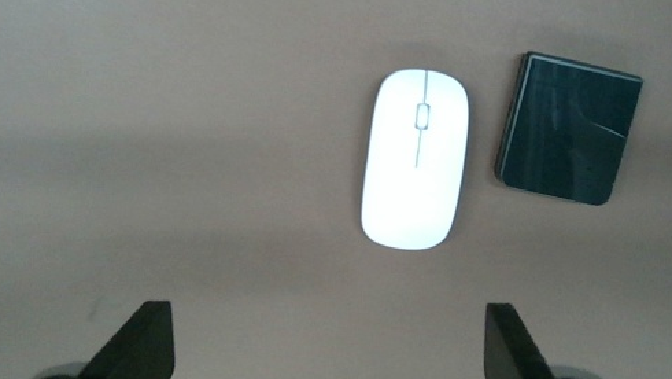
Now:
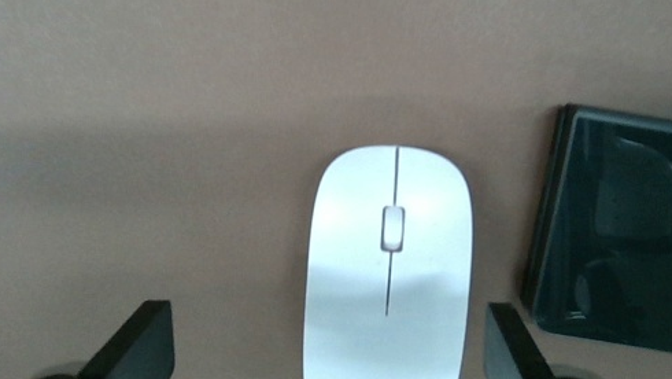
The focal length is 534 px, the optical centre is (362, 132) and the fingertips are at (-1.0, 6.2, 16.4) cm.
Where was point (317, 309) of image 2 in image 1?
[375, 165]
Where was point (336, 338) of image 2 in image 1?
[386, 181]
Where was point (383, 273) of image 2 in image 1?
[415, 141]
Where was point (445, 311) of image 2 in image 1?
[450, 166]
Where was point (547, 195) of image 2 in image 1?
[513, 105]
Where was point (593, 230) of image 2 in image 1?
[538, 126]
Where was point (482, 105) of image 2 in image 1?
[477, 49]
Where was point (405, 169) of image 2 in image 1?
[431, 83]
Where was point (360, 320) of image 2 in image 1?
[400, 170]
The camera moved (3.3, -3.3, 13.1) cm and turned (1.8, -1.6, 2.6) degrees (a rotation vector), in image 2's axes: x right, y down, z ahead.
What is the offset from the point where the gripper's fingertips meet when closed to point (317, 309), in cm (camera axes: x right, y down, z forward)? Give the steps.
In image 1: (375, 165)
Lens distortion: small
Corrected for the turn = (375, 165) rotated by (-1.8, 1.6, -2.6) degrees = (392, 181)
Disparity in y = 181 - 309 = -128 px
Pixels from centre = 181 - 132 = 49 px
Depth = (focal length · move down - pixels from centre · move ahead) / disparity = (534 · (-3.3) - 49 · 13.1) / (-128) = (-1762.2 - 641.9) / (-128) = -2404.1 / (-128) = 18.8 cm
Right of the camera = (x - centre x) · depth / focal length = (317 - 362) · 18.8 / 534 = -1.6 cm
Down from the camera = (y - centre y) · depth / focal length = (309 - 132) · 18.8 / 534 = 6.2 cm
Offset = (right, down, depth) - fingertips = (-1.6, 6.2, 18.8) - (-1.0, 6.2, 16.4) = (-0.6, 0.0, 2.4) cm
Would closing now pinch that exact spot? no
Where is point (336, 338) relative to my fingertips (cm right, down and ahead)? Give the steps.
In image 1: (386, 181)
Lens distortion: small
Corrected for the turn = (386, 181) rotated by (-1.8, 1.6, -2.6) degrees = (404, 197)
Disparity in y = 197 - 338 = -141 px
Pixels from centre = 197 - 132 = 65 px
Depth = (focal length · move down - pixels from centre · move ahead) / disparity = (534 · (-3.3) - 65 · 13.1) / (-141) = (-1762.2 - 851.5) / (-141) = -2613.7 / (-141) = 18.5 cm
Right of the camera = (x - centre x) · depth / focal length = (336 - 362) · 18.5 / 534 = -0.9 cm
Down from the camera = (y - centre y) · depth / focal length = (338 - 132) · 18.5 / 534 = 7.1 cm
Offset = (right, down, depth) - fingertips = (-0.9, 7.1, 18.5) - (-1.0, 6.2, 16.4) = (0.1, 0.9, 2.1) cm
Would closing now pinch that exact spot? no
